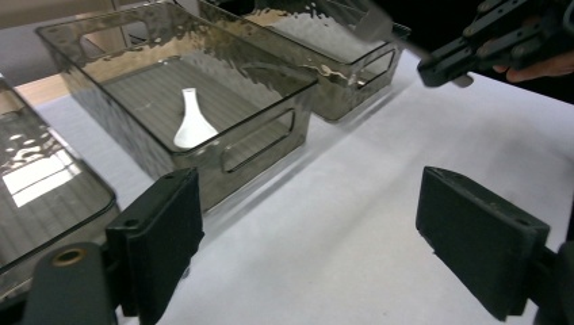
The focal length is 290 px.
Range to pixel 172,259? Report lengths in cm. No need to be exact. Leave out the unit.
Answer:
7
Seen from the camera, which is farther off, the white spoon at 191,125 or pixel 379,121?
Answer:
pixel 379,121
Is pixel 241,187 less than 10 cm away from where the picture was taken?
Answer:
no
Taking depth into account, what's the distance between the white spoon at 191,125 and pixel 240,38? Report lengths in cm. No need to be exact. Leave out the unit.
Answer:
11
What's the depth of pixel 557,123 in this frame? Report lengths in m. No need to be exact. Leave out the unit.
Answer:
0.39
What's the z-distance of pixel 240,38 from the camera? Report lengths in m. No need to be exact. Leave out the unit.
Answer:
0.32
